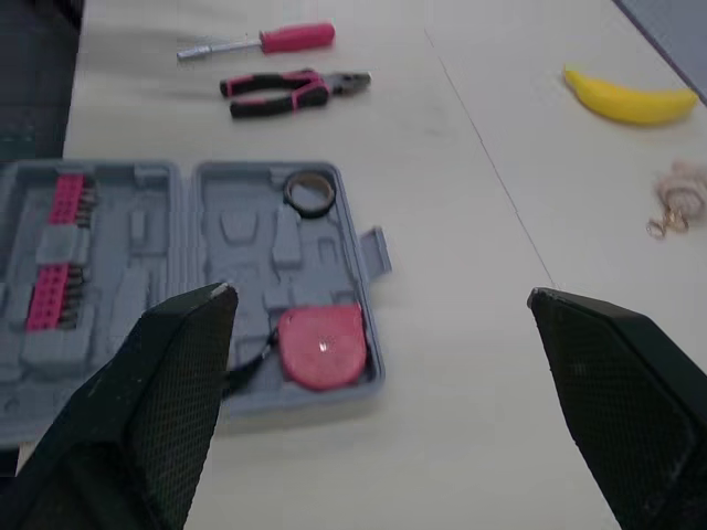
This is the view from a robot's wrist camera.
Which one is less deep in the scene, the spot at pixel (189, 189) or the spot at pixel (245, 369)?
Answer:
The nearer one is the spot at pixel (245, 369).
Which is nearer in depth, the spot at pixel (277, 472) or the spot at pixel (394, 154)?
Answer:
Pretty sure it's the spot at pixel (277, 472).
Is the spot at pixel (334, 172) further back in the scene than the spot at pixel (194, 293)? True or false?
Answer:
true
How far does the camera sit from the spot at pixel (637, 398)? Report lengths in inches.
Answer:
It's roughly 2.6 inches from the lens.
